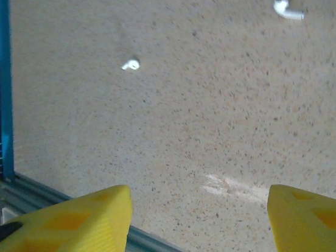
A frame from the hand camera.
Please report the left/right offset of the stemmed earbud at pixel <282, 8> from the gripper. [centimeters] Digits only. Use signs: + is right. +8.2
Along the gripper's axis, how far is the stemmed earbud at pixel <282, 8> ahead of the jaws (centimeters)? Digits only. 18.0
